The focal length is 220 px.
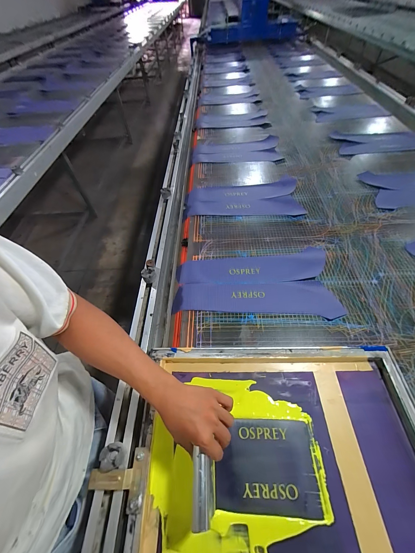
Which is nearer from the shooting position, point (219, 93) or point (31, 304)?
point (31, 304)

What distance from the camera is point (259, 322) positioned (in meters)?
0.56

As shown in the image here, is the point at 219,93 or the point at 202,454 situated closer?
the point at 202,454

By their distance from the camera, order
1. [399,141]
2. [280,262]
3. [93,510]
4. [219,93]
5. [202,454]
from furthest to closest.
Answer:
[219,93] > [399,141] > [280,262] > [93,510] > [202,454]

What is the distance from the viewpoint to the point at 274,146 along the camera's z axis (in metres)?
1.12

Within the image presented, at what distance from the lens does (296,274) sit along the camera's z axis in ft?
2.07

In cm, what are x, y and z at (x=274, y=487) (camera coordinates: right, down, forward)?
(11.8, 37.0, 38.3)

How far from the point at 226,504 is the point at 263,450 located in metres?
0.10

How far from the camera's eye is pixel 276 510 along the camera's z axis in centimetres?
36.6

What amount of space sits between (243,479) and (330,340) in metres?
0.34

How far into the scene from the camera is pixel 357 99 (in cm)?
140.9

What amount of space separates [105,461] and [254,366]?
1.087 feet

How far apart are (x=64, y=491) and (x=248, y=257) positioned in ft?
2.16

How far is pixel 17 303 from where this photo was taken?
24.5 cm

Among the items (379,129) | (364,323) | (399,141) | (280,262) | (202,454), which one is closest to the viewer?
(202,454)

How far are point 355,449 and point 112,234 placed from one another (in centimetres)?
206.0

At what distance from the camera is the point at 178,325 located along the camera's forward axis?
0.58 metres

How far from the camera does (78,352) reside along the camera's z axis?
0.34 metres

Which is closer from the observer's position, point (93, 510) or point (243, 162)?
point (93, 510)

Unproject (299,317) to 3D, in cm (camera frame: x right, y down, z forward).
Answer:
(23.7, 10.7, 56.4)

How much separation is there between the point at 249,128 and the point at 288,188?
64.8cm

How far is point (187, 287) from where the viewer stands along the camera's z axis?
643 millimetres

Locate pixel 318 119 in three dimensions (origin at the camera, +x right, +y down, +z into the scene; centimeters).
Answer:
(65.4, -92.1, 128.1)
